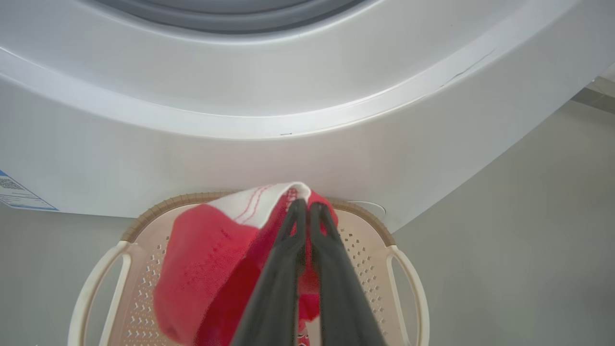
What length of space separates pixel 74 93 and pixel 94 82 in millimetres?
16

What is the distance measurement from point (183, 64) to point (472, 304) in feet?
1.655

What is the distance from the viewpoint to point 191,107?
18.7cm

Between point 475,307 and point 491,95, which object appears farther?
point 475,307

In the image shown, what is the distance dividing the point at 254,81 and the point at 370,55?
0.280ft

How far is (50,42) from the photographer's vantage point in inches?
5.56

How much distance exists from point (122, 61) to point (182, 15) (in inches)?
2.36

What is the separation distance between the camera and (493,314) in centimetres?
36.8

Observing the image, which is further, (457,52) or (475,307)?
(475,307)

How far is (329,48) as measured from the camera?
0.512 ft

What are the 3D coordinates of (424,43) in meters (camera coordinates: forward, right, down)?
(0.148, 0.075, -0.081)

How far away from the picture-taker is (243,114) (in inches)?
7.53

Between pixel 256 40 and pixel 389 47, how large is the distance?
0.290 ft

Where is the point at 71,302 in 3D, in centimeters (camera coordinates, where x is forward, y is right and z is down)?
(26.3, -28.3, 16.0)

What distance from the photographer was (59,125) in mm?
180

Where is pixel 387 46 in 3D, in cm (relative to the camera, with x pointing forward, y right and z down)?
(15.3, 5.3, -8.1)

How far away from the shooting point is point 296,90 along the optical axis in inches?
7.07

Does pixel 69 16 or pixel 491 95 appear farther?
pixel 491 95

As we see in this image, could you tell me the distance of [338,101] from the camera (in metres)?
0.184

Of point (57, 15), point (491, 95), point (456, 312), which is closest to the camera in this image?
point (57, 15)

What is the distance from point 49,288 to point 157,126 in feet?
0.892

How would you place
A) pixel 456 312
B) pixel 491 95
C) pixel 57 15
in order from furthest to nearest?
pixel 456 312, pixel 491 95, pixel 57 15

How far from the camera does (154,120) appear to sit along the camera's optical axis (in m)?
0.188
